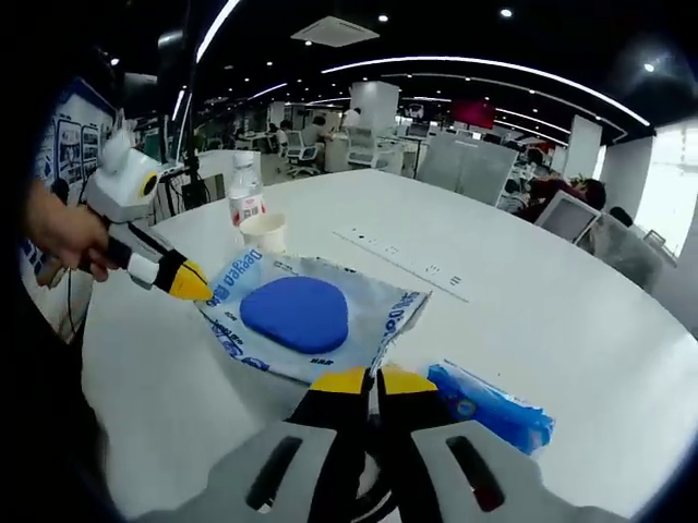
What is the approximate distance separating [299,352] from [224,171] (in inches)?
86.55

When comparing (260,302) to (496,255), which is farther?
(496,255)

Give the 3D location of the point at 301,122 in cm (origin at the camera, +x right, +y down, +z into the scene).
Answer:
(-170.4, -358.1, 477.4)

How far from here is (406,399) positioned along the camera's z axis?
8.2 centimetres

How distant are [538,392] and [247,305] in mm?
347

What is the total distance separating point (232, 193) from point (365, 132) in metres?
3.10

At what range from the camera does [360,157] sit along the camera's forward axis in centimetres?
288.3

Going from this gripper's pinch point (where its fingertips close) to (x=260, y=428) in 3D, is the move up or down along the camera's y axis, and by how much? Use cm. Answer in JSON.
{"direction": "down", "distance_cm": 9.5}

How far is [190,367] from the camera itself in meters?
0.18

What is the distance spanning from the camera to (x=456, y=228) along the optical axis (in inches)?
22.08

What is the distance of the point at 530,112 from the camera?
357.3cm

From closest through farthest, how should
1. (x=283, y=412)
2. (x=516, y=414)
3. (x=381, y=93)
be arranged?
1. (x=516, y=414)
2. (x=283, y=412)
3. (x=381, y=93)

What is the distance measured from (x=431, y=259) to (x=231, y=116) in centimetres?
623.9

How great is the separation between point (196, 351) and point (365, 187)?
72.4 cm

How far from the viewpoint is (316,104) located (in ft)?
15.16

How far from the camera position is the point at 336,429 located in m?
0.07

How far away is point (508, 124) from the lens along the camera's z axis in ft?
13.39

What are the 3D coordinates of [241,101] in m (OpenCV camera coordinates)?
(-3.192, -4.085, 3.980)

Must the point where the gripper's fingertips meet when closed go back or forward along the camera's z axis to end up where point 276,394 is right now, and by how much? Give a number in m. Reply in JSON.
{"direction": "forward", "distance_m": 0.060}

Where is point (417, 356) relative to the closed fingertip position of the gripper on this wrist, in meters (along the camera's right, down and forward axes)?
(0.042, 0.048, 0.117)

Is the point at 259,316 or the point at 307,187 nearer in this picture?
the point at 259,316

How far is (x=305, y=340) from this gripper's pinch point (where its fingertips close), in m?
0.08

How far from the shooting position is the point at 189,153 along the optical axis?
0.62 m

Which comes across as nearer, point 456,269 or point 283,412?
point 283,412

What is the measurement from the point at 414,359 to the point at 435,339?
0.04m

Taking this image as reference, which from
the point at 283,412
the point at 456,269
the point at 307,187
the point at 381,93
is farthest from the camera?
the point at 381,93

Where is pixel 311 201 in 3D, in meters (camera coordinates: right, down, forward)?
(-0.169, -0.188, 0.636)
